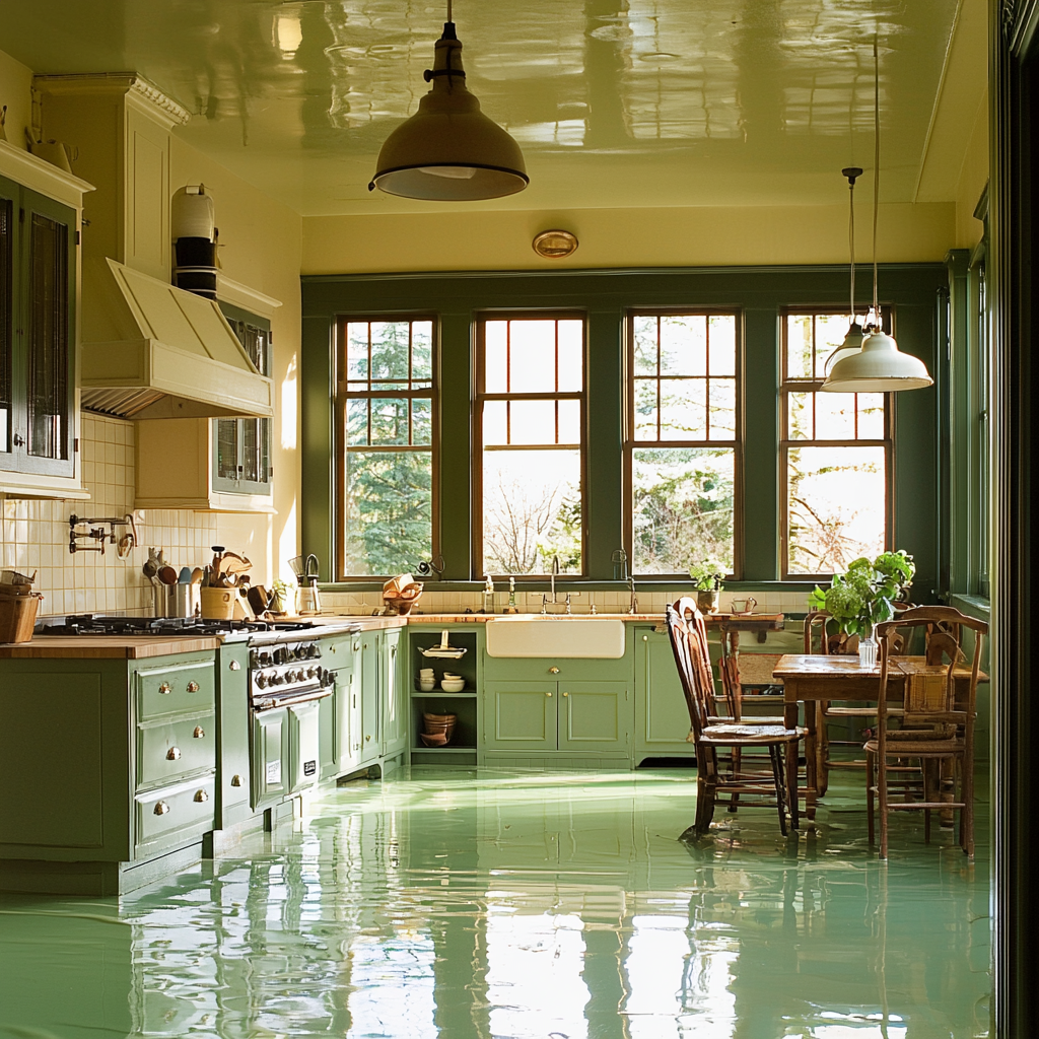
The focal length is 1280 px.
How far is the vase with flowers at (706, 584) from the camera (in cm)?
813.3
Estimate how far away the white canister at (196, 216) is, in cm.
626.6
